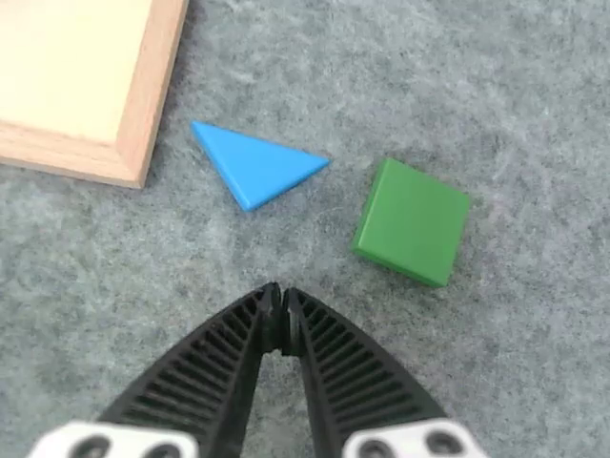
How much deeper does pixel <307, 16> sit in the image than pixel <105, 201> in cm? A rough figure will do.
3cm

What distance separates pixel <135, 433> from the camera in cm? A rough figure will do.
7cm

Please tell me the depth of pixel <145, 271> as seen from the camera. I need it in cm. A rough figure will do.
14cm

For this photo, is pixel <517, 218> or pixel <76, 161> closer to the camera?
pixel <76, 161>

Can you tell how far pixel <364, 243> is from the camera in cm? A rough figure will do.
15cm

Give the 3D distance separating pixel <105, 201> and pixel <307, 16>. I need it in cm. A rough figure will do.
10cm

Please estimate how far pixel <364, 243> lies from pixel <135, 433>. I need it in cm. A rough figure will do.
9cm

